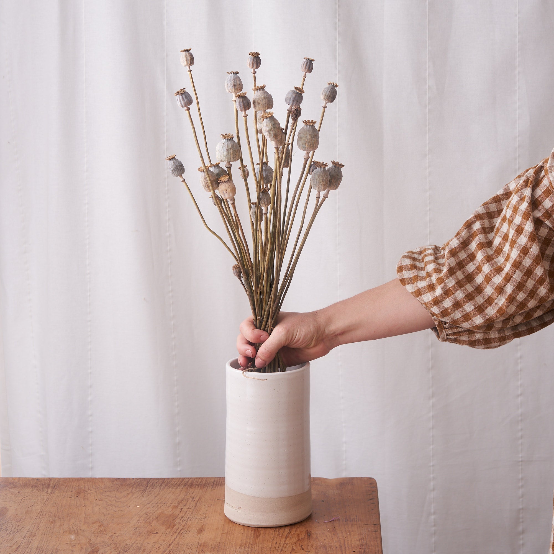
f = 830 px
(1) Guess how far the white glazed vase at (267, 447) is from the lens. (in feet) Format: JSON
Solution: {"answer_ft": 3.5}
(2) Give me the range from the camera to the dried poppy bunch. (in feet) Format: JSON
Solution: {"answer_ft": 3.7}
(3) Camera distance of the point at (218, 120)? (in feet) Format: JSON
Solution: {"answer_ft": 4.9}
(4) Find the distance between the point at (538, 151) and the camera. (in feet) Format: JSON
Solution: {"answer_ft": 4.8}
